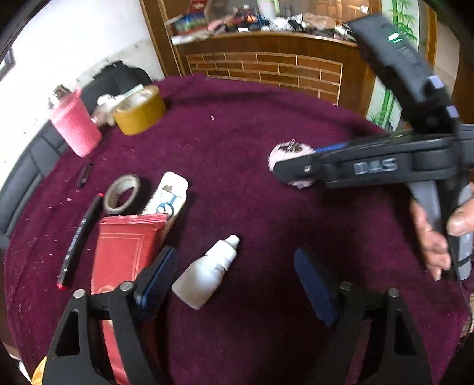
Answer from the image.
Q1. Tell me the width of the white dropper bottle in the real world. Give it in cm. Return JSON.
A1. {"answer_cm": 2.3}

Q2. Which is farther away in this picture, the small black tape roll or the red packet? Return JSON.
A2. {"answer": "small black tape roll"}

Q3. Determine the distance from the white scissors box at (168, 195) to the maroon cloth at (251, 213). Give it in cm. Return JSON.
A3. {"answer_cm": 7.9}

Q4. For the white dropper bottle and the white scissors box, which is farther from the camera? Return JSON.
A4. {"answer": "white scissors box"}

